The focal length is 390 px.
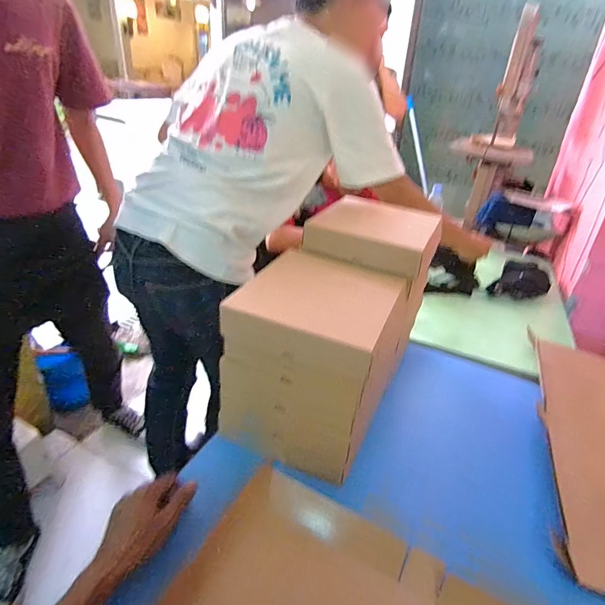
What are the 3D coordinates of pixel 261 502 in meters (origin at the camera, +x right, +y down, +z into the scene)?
(-0.054, 0.281, 0.576)

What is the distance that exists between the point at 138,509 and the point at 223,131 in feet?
2.161

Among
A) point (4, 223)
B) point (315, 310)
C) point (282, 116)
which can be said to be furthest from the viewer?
point (4, 223)

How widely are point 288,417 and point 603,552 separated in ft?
1.605

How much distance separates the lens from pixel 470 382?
893mm

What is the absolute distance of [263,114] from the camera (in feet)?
2.495

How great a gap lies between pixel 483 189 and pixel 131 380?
6.427ft

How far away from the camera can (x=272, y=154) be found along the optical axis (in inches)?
30.73

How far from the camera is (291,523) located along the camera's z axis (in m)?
0.562

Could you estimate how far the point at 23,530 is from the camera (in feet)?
4.080

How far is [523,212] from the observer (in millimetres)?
1421

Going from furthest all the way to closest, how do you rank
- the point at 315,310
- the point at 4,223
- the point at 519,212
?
the point at 519,212 > the point at 4,223 > the point at 315,310

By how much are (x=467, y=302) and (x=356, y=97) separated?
70.6cm

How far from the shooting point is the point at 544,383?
0.812 m

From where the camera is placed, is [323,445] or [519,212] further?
[519,212]

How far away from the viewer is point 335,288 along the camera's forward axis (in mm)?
622

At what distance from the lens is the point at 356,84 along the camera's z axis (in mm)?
753

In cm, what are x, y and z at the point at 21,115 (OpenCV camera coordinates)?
(-57.7, -39.3, 84.4)

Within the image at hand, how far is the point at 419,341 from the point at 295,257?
50.8cm

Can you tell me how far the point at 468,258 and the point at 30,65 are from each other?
3.562ft

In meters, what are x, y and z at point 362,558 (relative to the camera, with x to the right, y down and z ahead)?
(0.083, 0.339, 0.532)

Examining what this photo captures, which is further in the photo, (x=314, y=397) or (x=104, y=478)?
(x=104, y=478)

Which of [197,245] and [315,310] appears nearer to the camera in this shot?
[315,310]
